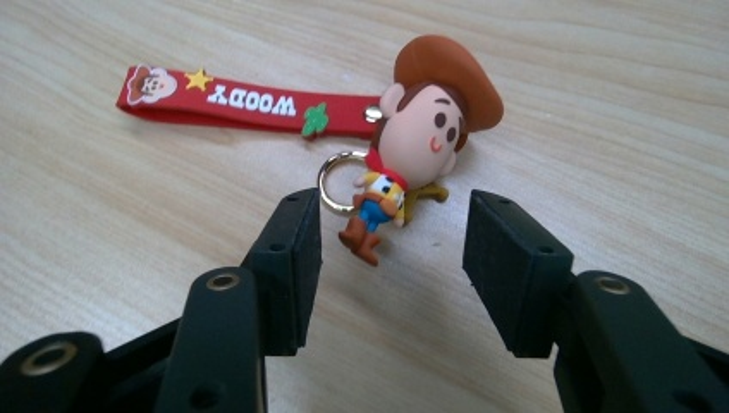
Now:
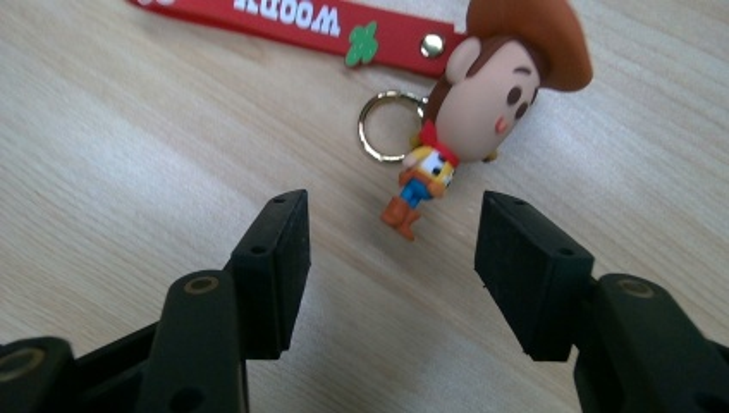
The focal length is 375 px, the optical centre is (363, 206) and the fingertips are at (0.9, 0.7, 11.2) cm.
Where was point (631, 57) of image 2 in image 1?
[541, 108]
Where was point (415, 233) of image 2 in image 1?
[379, 261]
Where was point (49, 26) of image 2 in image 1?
[49, 138]
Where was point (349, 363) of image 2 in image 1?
out of view
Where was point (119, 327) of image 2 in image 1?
out of view
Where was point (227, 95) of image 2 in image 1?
[199, 173]
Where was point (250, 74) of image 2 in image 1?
[220, 155]
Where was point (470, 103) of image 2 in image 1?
[404, 129]
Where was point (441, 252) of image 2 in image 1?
[413, 292]
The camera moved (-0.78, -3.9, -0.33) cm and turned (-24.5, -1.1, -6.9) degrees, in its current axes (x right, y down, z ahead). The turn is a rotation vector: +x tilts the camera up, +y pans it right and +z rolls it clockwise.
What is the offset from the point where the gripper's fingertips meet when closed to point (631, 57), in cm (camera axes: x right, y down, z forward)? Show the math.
Same point in image 1: (541, 108)
Lens distortion: small
Corrected for the turn = (541, 108) rotated by (24.5, 1.1, 6.9) degrees = (617, -70)
Parallax in y = -70 − 57 = -127 px
Pixels from centre = -70 − 206 = -276 px
Depth = (focal length × move down − pixels from centre × move ahead) / parallax = (375 × (-3.9) − (-276) × (-0.33)) / (-127) = (-1462.5 − 91.08) / (-127) = -1553.58 / (-127) = 12.2 cm
Right of the camera = (x − centre x) × depth / focal length = (631 − 363) × 12.2 / 375 = 8.7 cm
Down from the camera = (y − centre y) × depth / focal length = (57 − 206) × 12.2 / 375 = -4.8 cm
Offset = (right, down, depth) − fingertips = (8.7, -4.8, 12.2) − (0.9, 0.7, 11.2) = (7.8, -5.5, 1.0) cm
Would closing now pinch that exact spot? no
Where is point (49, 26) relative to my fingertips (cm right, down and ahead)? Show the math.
Same point in image 1: (49, 138)
Lens distortion: small
Corrected for the turn = (49, 138) rotated by (24.5, 1.1, 6.9) degrees = (16, -100)
Parallax in y = -100 − 26 = -126 px
Pixels from centre = -100 − 206 = -306 px
Depth = (focal length × move down − pixels from centre × move ahead) / parallax = (375 × (-3.9) − (-306) × (-0.33)) / (-126) = (-1462.5 − 100.98) / (-126) = -1563.48 / (-126) = 12.4 cm
Right of the camera = (x − centre x) × depth / focal length = (49 − 363) × 12.4 / 375 = -10.4 cm
Down from the camera = (y − centre y) × depth / focal length = (26 − 206) × 12.4 / 375 = -6.0 cm
Offset = (right, down, depth) − fingertips = (-10.4, -6.0, 12.4) − (0.9, 0.7, 11.2) = (-11.3, -6.7, 1.2) cm
Would closing now pinch that exact spot? no
